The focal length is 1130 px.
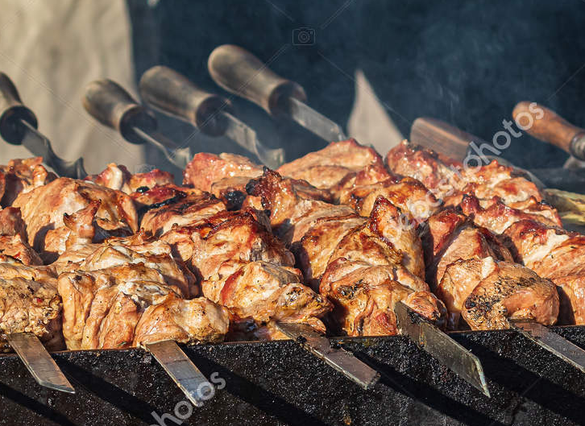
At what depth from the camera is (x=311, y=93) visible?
23.2 feet

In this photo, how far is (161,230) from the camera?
132 inches

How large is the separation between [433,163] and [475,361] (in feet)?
6.53

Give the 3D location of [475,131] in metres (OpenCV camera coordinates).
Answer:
(1.15, -0.51, 7.06)

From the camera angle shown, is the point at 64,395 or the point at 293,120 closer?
the point at 64,395

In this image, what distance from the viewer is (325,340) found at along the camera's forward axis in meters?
2.61

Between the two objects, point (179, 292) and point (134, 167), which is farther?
point (134, 167)

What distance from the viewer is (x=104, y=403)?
8.40 feet

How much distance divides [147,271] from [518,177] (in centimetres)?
154

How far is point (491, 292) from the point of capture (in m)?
2.91

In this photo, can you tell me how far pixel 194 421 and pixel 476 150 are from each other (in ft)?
8.64

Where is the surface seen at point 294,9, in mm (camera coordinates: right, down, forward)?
(18, -1240, 7001)

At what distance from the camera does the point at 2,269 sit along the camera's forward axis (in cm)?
292

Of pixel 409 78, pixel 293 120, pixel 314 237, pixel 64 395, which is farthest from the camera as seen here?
pixel 409 78

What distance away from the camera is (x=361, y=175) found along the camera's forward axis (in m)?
4.01

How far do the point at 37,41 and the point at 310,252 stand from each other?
425 cm

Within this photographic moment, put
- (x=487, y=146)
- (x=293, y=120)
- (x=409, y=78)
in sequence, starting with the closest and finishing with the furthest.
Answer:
(x=487, y=146), (x=293, y=120), (x=409, y=78)

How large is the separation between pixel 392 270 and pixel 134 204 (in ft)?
3.30

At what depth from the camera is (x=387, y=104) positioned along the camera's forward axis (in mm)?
7103

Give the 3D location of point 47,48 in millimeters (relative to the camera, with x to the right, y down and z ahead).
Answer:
(-1479, -992, 7095)

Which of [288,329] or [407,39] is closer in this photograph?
[288,329]

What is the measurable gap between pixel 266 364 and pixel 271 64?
452 centimetres

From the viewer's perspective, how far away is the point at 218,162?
4.29 metres
